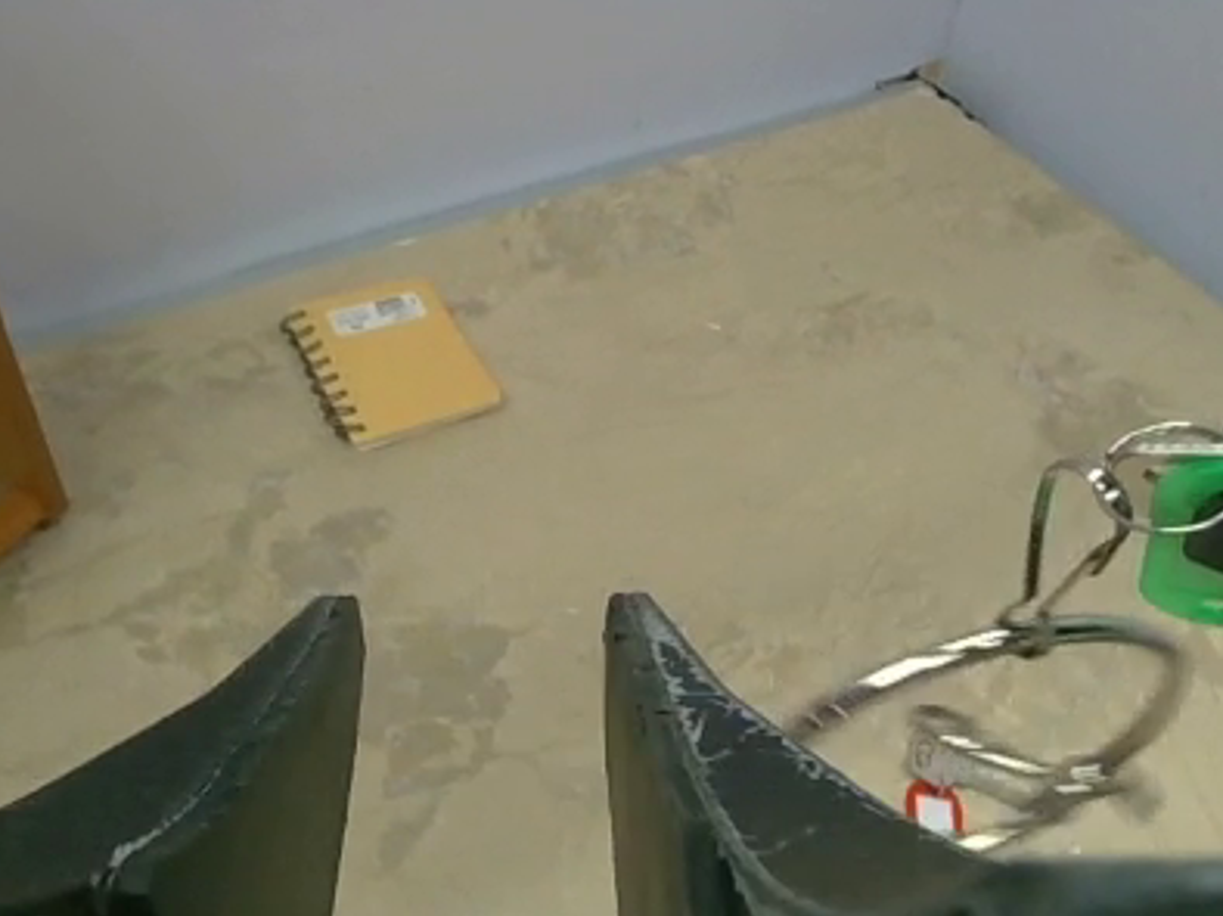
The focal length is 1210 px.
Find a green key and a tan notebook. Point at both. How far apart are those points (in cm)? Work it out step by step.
Green key: at (1193, 485), depth ≈ 14.8 cm
Tan notebook: at (386, 352), depth ≈ 62.7 cm
Gap in the image plane ≈ 17.0 cm
Depth gap = 62.7 − 14.8 = 47.9 cm
Total distance = √(gap in the image plane² + depth gap²) = √(17.0² + 47.9²) = 50.8 cm
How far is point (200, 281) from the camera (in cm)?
68.8
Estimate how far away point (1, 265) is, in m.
0.631
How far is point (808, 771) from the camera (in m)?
0.089
